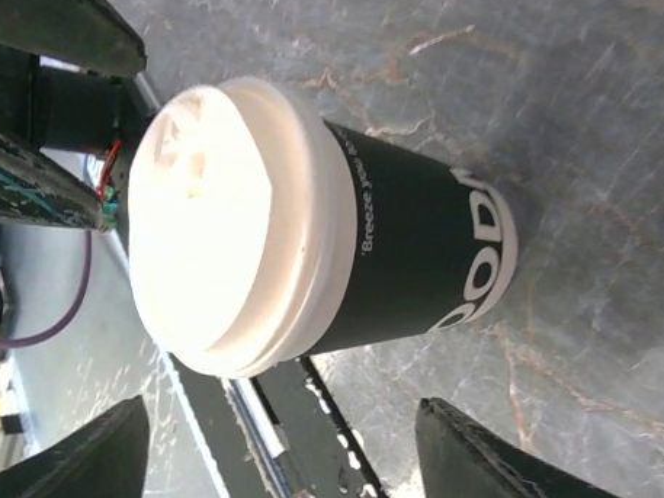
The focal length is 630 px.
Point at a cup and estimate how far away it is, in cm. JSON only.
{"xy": [318, 244], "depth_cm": 15.8}
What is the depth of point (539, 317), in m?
0.230
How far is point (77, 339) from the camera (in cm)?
62.8
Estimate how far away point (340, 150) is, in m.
0.162
